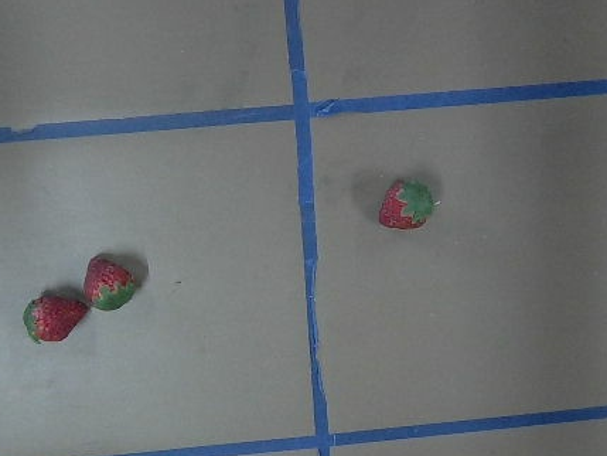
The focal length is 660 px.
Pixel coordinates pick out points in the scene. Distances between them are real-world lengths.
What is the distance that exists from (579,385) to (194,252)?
11.77 inches

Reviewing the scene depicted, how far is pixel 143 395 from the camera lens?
464mm

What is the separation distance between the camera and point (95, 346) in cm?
45.6

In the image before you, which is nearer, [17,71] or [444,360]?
[17,71]

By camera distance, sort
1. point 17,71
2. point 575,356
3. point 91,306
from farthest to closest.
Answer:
1. point 575,356
2. point 91,306
3. point 17,71

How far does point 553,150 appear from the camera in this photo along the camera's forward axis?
45.5 centimetres

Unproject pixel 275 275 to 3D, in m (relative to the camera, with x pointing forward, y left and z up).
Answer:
(0.456, 0.020, -0.033)

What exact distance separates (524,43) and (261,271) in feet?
0.77

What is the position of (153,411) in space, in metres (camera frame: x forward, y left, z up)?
(0.466, 0.108, -0.131)

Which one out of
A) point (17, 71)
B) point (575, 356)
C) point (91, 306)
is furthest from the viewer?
point (575, 356)

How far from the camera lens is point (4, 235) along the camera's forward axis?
438 millimetres

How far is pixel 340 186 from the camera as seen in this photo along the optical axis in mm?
449

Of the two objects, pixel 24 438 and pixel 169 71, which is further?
pixel 24 438

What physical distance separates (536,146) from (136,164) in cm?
27.2

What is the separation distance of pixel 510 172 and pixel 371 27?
0.14m

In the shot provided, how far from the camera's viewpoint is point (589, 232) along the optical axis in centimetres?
46.7

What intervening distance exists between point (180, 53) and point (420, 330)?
0.25 meters

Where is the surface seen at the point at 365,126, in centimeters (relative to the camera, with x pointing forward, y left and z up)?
(44.3, -4.2, 6.8)

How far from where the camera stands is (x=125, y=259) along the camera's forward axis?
44.7 centimetres

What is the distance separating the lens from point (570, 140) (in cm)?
45.5

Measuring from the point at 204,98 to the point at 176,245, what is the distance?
0.330 feet

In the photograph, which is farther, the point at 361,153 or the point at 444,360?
the point at 444,360

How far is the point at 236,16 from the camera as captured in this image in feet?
1.40
